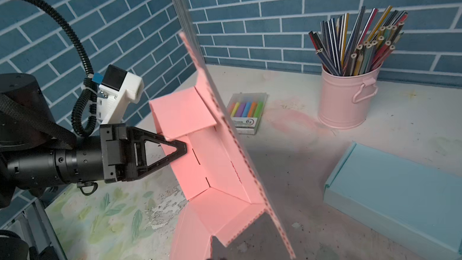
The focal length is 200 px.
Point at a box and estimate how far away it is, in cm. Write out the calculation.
Pixel: (421, 205)
Endpoints: (389, 238), (415, 163)
Span in the image = √((415 - 389)² + (238 - 163)²) = 79 px
Real span ≈ 11.3 cm
Distance = focal length × real span / span in the image = 200 × 11.3 / 79 = 28.6 cm
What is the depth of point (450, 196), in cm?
26.0
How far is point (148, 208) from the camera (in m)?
0.448
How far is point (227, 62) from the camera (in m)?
0.807
